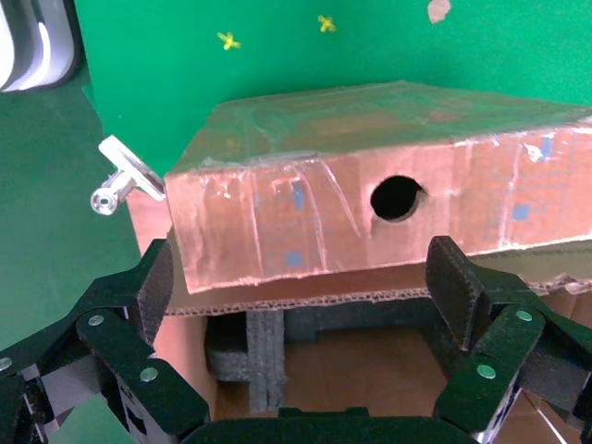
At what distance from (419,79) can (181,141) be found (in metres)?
0.23

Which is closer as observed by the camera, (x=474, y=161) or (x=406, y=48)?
(x=474, y=161)

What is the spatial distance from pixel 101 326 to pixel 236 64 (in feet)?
1.04

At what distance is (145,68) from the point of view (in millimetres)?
362

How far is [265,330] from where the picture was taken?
0.44 metres

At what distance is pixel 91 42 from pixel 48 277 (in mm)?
276

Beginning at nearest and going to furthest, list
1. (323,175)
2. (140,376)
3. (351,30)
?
(140,376)
(323,175)
(351,30)

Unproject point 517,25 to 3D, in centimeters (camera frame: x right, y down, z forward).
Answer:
(19.0, -16.9, 35.7)

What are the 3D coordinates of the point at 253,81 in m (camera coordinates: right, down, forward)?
(-0.039, -0.128, 0.369)

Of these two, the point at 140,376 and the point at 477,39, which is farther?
the point at 477,39

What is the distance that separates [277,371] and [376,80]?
329 mm

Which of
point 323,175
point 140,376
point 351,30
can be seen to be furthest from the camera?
point 351,30

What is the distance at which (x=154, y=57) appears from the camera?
358 millimetres

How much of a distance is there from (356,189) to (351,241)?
0.02 m

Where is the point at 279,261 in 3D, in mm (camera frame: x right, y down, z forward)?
(-7, 17, 174)

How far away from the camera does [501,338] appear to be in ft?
0.30

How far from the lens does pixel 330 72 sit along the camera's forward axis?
36.8cm

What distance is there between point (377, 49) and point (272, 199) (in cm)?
25.7

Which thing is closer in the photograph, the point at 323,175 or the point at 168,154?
the point at 323,175

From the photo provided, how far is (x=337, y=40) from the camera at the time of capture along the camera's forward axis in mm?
358

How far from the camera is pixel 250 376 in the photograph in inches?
18.37

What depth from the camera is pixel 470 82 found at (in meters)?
0.38

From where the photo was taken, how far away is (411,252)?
0.18 m
